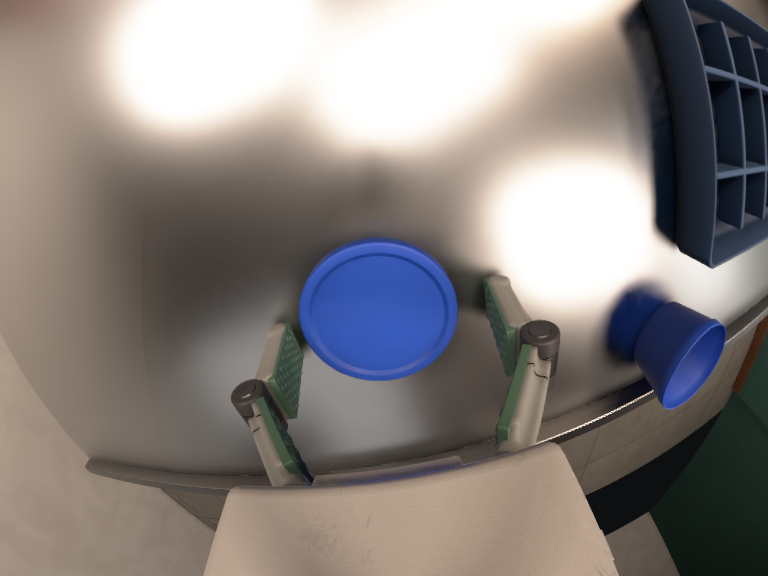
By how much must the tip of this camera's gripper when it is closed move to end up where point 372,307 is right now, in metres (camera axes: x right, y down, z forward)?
(-0.008, -0.010, -0.006)

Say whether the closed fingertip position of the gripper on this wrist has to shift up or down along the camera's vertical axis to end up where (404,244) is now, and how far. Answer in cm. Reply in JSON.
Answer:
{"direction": "up", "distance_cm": 3.9}

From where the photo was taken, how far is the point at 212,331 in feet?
0.538

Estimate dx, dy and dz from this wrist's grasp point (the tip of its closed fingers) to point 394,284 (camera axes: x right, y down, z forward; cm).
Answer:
(0.2, -2.1, -1.1)

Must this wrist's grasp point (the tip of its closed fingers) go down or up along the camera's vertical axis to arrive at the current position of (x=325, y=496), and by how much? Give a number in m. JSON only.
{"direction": "down", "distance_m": 0.023}

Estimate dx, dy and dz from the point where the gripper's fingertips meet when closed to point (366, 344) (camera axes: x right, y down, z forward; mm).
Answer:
(-12, 10, 3)

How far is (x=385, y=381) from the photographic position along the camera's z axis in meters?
0.180

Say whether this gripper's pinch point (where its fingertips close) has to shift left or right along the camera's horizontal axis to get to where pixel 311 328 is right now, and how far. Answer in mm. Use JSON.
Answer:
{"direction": "left", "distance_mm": 40}

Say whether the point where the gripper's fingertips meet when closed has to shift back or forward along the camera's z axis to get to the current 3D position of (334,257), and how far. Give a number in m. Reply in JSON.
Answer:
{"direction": "back", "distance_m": 0.019}

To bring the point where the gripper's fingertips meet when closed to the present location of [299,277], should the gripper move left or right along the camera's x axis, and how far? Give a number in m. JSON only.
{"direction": "left", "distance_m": 0.045}

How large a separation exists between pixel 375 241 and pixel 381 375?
75mm

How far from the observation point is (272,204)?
5.34 inches

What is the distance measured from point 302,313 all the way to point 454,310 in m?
0.075

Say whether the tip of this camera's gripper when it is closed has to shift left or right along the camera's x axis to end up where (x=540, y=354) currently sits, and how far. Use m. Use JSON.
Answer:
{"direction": "right", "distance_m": 0.053}

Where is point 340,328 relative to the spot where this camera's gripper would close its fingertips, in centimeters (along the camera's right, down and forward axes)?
(-2.5, 0.1, -0.1)

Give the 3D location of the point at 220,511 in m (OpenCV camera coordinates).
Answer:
(-1.501, 2.052, 2.043)

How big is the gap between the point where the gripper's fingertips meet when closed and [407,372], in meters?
0.030

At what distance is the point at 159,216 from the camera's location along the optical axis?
0.440ft

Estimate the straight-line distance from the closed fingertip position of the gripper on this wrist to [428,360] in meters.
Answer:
0.030

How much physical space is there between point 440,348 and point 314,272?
7.6 centimetres
